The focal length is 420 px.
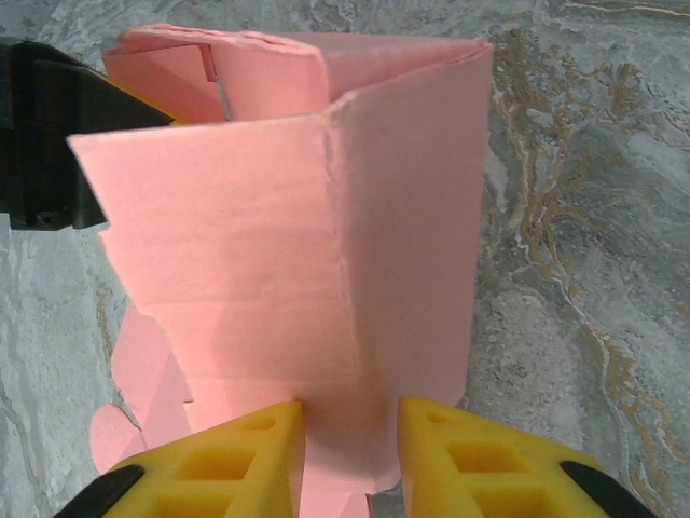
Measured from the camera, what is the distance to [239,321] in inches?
3.30

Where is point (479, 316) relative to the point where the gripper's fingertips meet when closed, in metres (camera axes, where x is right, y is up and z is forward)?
(0.071, 0.004, 0.134)

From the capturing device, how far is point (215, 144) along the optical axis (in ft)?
0.220

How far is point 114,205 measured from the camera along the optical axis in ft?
0.243

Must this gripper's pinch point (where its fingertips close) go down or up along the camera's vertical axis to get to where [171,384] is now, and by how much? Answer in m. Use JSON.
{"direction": "down", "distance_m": 0.051}

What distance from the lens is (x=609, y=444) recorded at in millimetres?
193

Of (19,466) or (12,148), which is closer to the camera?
(12,148)

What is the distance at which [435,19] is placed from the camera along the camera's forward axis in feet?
0.909

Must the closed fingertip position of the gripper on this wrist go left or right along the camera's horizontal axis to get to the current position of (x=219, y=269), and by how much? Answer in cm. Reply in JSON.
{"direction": "left", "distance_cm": 2.5}

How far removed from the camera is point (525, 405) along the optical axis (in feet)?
0.688

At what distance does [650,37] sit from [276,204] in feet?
0.840

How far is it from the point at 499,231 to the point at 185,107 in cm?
17.1

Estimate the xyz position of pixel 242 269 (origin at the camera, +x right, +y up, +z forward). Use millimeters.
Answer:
(-19, -2, 78)

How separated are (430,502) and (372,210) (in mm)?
48

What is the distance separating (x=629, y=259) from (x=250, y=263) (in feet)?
0.665

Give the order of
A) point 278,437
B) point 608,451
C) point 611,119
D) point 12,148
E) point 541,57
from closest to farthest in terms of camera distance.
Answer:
point 278,437
point 12,148
point 608,451
point 611,119
point 541,57

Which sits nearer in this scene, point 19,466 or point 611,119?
point 611,119

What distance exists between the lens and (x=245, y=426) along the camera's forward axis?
0.078 metres

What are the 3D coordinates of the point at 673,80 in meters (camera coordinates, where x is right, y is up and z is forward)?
(0.168, 0.092, 0.215)

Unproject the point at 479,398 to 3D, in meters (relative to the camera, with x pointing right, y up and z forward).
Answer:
(0.069, -0.073, 0.219)

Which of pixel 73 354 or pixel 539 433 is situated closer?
pixel 539 433

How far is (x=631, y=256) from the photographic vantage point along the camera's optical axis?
0.206 metres

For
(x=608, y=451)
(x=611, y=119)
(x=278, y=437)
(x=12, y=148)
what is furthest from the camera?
(x=611, y=119)

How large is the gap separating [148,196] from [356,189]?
0.118 feet

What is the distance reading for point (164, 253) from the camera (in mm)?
78

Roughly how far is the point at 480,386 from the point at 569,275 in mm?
73

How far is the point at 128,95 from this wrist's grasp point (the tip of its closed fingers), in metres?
0.143
